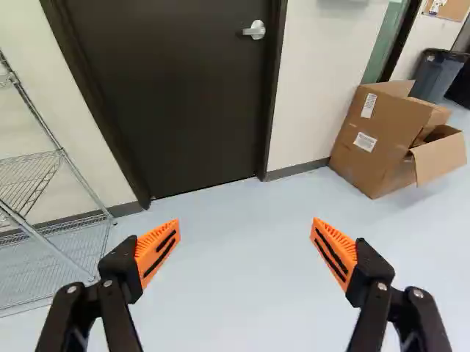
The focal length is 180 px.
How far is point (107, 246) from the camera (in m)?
1.037
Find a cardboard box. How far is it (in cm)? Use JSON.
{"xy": [385, 136], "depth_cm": 110.0}
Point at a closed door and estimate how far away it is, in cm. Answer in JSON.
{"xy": [183, 95], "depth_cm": 99.0}
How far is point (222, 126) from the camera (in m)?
1.166
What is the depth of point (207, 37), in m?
0.859
